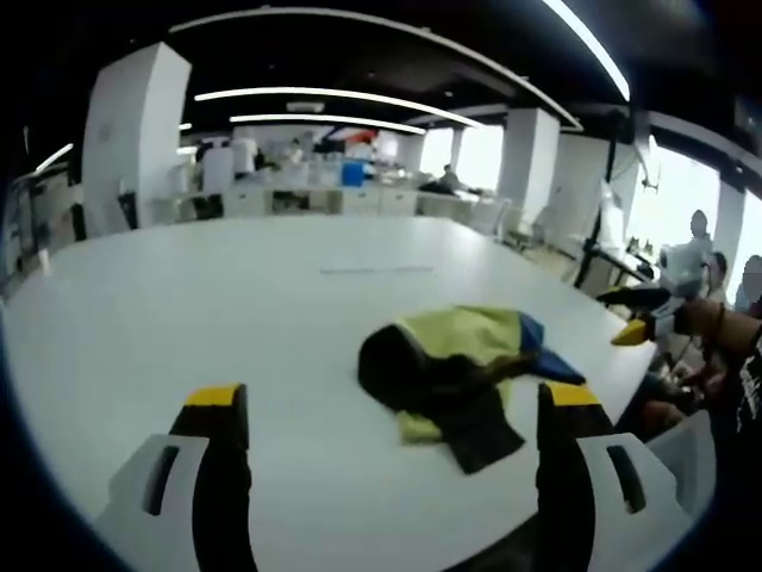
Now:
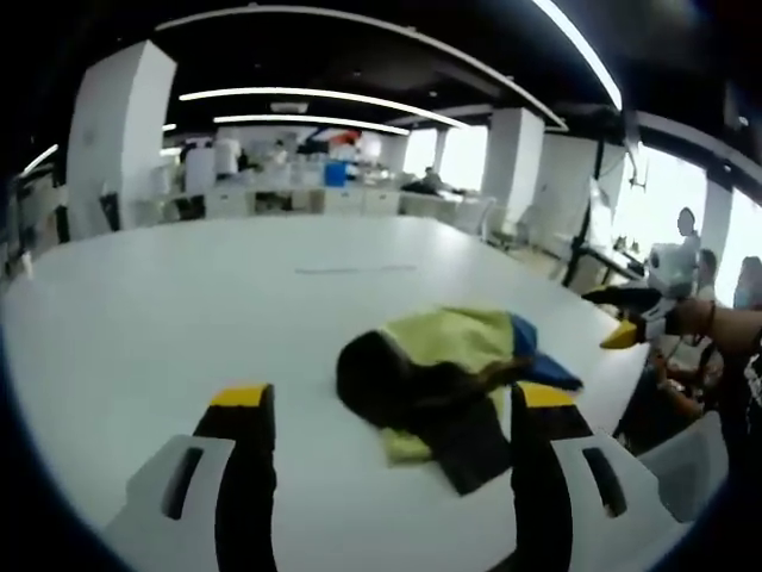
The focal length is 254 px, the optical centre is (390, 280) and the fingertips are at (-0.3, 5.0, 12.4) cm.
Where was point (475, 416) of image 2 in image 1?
[484, 405]
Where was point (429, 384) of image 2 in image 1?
[442, 374]
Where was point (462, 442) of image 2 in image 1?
[475, 431]
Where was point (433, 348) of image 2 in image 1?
[447, 342]
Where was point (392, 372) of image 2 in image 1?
[410, 363]
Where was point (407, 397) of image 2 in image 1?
[422, 385]
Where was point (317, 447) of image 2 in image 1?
[337, 428]
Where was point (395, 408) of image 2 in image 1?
[412, 395]
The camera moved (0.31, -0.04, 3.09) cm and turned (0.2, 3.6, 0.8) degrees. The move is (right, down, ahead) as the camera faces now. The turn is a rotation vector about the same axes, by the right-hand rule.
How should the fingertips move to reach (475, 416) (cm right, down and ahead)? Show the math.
Match in image 1: (484, 405)
Lens distortion: too large to triangulate
Depth ≈ 22.8 cm
Right of the camera ≈ 8.9 cm
Down from the camera ≈ 14.3 cm
Offset = (right, down, depth) − fingertips = (8.9, 14.3, 22.8) − (-0.3, 5.0, 12.4) = (9.2, 9.3, 10.4) cm
Between the fingers? no
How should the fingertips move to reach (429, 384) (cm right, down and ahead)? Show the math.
Match in image 1: (442, 374)
Lens distortion: small
With the camera's turn undone = (442, 374) rotated by (-0.2, -3.6, -0.8) degrees = (427, 373)
Disparity in y = 373 − 384 = -11 px
Pixels from centre = 373 − 280 = 93 px
Depth = (focal length × move down − pixels from centre × move ahead) / disparity = (254 × (-0.04) − 93 × 3.09) / (-11) = (-10.16 − 287.37) / (-11) = -297.53 / (-11) = 27.0 cm
Right of the camera ≈ 4.4 cm
Down from the camera ≈ 11.9 cm
Offset = (right, down, depth) − fingertips = (4.4, 11.9, 27.0) − (-0.3, 5.0, 12.4) = (4.7, 6.9, 14.6) cm
Between the fingers? no
